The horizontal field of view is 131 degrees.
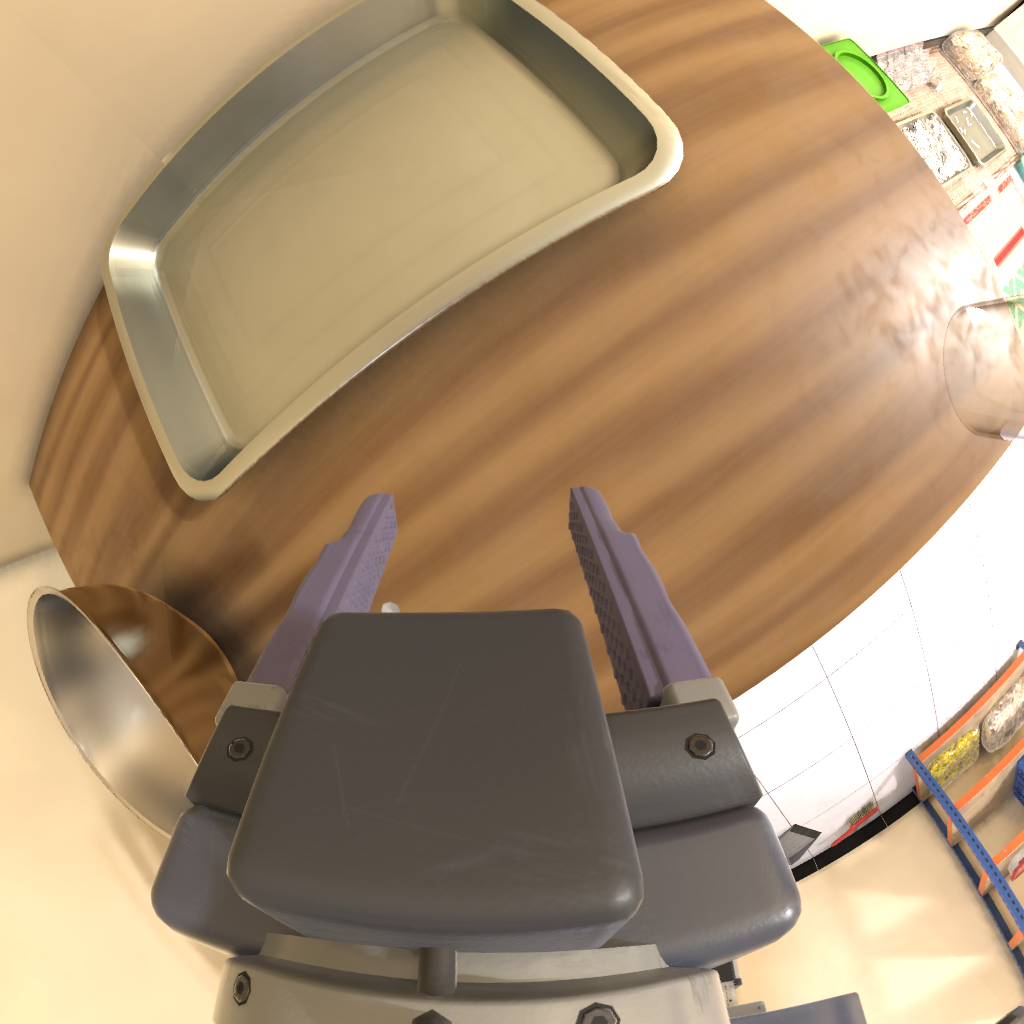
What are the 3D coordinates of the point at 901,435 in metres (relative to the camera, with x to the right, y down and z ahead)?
(0.258, -0.051, 0.214)

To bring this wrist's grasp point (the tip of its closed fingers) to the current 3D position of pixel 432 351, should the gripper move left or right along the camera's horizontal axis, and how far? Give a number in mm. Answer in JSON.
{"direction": "left", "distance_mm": 35}

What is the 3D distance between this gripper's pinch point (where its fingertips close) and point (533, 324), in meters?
0.125

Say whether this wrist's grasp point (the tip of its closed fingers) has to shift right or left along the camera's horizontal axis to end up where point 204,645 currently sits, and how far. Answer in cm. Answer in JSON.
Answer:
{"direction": "left", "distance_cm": 22.0}

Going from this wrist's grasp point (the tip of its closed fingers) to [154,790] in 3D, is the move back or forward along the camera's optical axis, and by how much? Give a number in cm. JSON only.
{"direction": "forward", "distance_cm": 11.2}

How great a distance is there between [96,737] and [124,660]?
0.811ft

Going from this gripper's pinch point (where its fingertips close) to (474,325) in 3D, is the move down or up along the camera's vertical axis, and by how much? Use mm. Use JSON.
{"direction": "up", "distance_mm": 105}

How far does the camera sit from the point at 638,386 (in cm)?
23.5

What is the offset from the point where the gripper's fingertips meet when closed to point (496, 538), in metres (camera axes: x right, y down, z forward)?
(0.002, 0.017, 0.097)

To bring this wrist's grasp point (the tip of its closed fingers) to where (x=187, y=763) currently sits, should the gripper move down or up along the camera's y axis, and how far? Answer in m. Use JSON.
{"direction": "down", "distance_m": 0.255}

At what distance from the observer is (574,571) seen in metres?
0.264

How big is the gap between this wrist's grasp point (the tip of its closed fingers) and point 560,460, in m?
0.095

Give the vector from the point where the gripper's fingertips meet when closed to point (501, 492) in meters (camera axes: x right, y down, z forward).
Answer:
(0.005, -0.011, 0.091)

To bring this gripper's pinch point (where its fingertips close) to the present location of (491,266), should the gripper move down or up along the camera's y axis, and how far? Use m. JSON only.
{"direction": "up", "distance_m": 0.113}

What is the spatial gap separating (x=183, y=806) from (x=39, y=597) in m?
0.237

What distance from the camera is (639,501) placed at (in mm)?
249

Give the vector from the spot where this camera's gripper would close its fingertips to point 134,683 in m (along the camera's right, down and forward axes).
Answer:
(-0.379, 0.178, 0.153)

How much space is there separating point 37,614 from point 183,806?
22.4 cm

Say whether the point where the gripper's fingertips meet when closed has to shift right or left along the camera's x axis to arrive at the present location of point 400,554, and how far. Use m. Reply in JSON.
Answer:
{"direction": "left", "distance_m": 0.059}

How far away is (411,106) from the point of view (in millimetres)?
204
